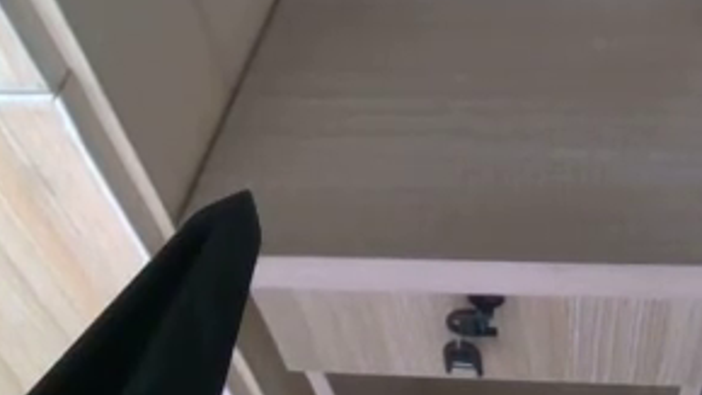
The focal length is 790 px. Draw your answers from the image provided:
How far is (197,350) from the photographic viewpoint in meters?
0.111

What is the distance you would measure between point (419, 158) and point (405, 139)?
0.75 inches

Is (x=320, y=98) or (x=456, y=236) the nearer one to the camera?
(x=456, y=236)

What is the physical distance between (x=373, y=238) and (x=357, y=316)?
2.55 inches

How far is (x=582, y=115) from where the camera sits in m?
0.465

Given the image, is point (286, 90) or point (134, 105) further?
point (286, 90)

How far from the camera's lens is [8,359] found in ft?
1.852

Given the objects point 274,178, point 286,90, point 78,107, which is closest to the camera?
point 78,107

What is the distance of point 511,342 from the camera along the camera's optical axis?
46.4cm

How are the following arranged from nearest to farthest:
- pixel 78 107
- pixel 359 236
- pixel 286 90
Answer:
pixel 78 107 → pixel 359 236 → pixel 286 90

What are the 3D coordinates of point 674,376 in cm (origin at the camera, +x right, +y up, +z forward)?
(20.6, -11.4, 47.4)

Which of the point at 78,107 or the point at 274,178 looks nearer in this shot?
the point at 78,107

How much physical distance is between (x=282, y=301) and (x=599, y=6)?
0.290m

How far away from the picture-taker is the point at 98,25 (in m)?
0.395

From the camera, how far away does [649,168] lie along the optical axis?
0.428 m

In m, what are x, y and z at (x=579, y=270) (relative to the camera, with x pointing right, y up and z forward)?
(0.119, -0.038, 0.395)

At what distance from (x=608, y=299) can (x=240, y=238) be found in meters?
0.335

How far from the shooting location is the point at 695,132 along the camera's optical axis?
17.32 inches

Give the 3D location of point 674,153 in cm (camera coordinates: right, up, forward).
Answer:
(18.5, 2.5, 43.2)

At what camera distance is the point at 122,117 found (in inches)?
16.33

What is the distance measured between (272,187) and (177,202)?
53 mm

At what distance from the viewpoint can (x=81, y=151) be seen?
405 mm

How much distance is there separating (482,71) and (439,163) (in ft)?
0.276
